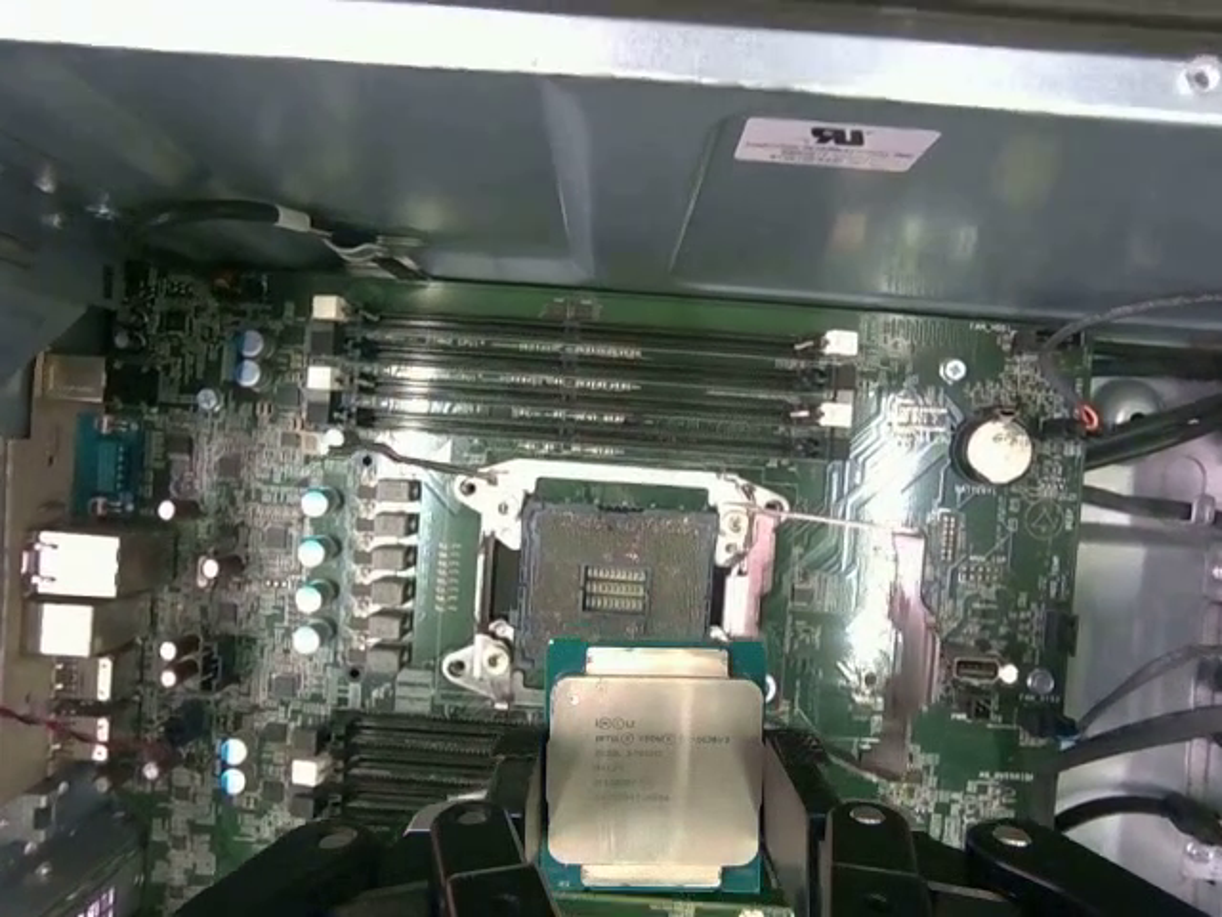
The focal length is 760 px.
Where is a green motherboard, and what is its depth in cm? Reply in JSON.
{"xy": [898, 633], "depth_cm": 23.7}
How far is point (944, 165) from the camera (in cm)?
12.8
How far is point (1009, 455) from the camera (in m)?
0.231
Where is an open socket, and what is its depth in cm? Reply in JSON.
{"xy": [613, 574], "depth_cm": 23.4}
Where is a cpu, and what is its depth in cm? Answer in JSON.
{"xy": [655, 767], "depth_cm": 14.6}
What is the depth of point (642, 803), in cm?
14.7
